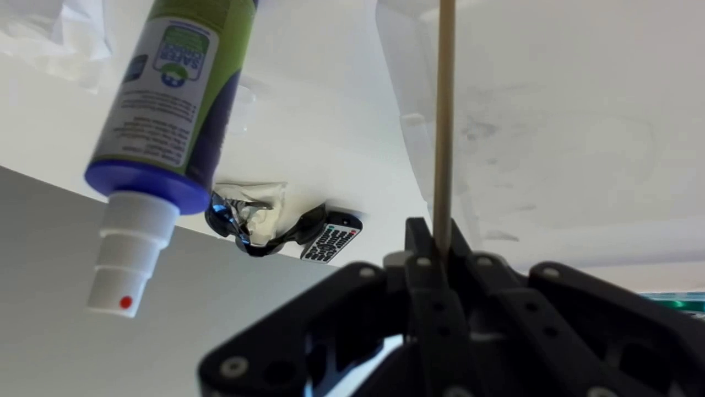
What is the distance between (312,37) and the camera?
10.72 inches

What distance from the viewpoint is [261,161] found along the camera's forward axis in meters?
0.438

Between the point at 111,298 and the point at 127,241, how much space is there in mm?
22

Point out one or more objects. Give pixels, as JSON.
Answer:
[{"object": "chopsticks", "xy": [444, 122]}]

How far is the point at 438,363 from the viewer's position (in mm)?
77

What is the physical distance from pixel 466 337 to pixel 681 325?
5.6cm

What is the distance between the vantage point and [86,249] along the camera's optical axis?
5.034ft

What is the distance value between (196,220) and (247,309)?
4.056 ft

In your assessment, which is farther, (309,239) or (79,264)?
(79,264)

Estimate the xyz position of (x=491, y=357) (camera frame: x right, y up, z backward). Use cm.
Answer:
(3.0, -3.5, -8.9)

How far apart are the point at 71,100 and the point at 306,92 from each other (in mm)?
217

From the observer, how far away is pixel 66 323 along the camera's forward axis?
145.4 centimetres

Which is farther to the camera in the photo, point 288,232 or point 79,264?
point 79,264

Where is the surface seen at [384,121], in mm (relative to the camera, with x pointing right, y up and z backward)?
(25, 69, -354)

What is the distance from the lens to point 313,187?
48.8cm

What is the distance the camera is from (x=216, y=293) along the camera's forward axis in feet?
5.644

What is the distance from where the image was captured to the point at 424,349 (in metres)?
0.082

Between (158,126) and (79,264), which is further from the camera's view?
(79,264)
